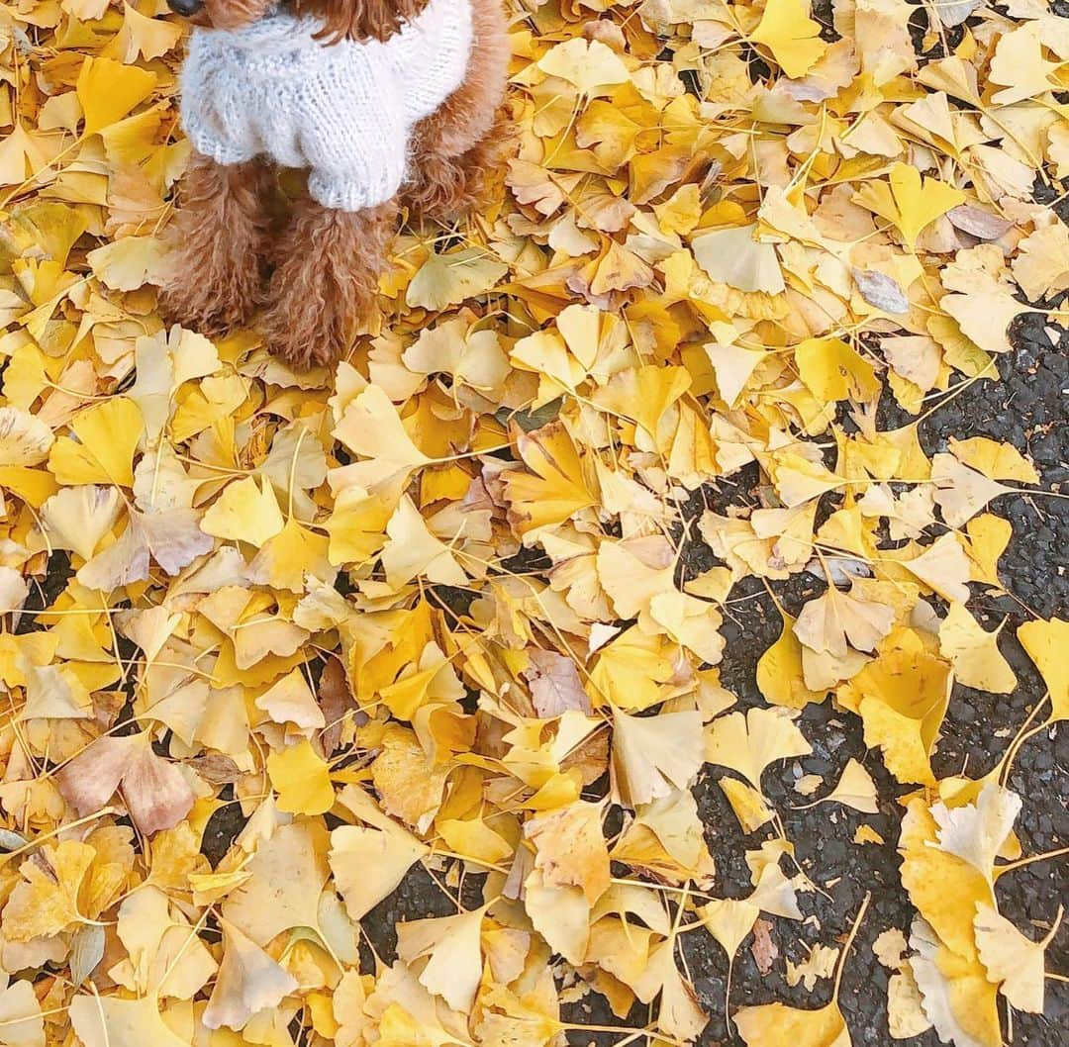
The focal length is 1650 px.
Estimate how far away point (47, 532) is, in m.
0.875
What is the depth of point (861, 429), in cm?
94.6
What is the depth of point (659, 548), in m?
0.886
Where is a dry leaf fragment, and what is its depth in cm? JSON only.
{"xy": [130, 779], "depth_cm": 82.1}
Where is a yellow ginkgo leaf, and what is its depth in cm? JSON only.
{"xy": [370, 854], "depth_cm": 80.3}
